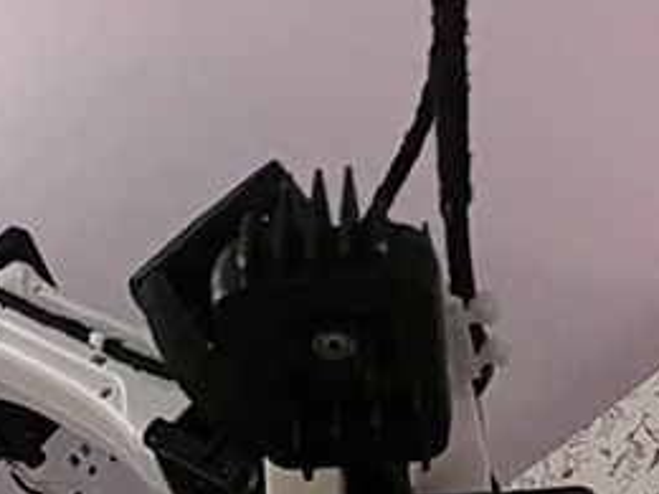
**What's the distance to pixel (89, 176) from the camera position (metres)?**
About 0.772 metres.

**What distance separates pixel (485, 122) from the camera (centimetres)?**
About 76.3 centimetres.

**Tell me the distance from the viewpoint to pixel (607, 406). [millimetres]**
About 797 millimetres.

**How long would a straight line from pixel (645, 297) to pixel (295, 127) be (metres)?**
About 0.360 metres.

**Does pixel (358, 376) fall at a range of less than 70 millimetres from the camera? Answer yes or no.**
No.

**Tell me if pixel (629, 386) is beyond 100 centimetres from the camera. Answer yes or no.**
No.

